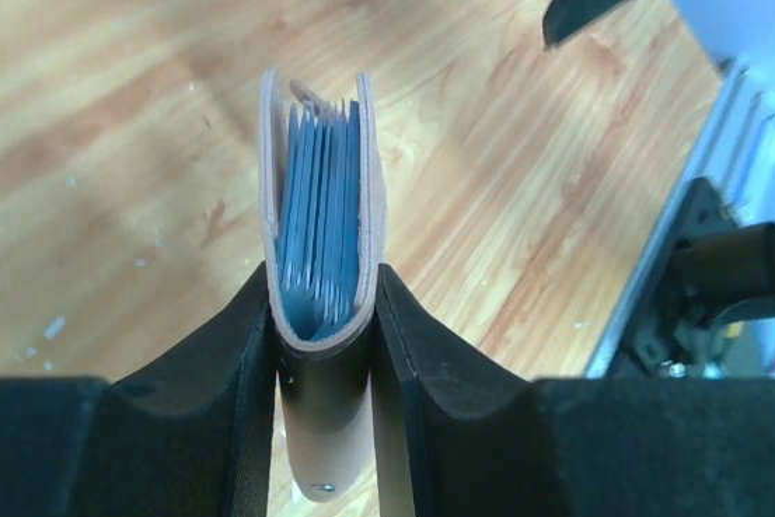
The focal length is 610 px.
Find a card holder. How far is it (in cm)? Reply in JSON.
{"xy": [321, 187], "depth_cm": 12.5}
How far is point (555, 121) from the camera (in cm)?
41.1
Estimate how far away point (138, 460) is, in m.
0.044
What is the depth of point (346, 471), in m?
0.158
